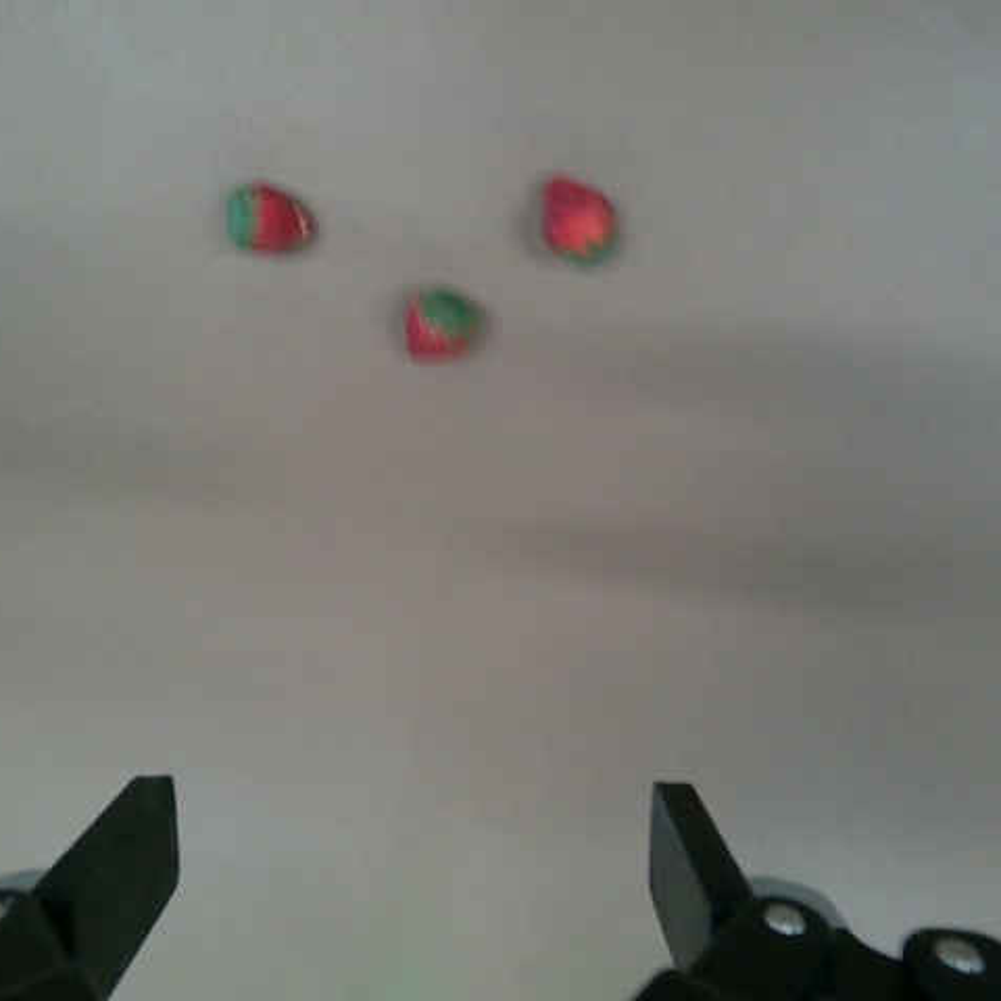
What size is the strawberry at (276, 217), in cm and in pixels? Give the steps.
True size: about 3.6 cm
Opposite edges: (228, 217), (309, 217)
Size in the image = 309 - 228 = 81 px
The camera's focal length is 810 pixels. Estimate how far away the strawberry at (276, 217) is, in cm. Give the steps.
Depth = focal length * true size / size in the image = 810 * 3.6 / 81 = 36.0 cm
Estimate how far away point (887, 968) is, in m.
0.101
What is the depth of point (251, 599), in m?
0.450
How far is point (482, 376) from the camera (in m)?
0.394
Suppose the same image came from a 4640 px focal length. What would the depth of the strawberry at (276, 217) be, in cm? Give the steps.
Depth = focal length * true size / size in the image = 4640 * 3.6 / 81 = 206.2 cm
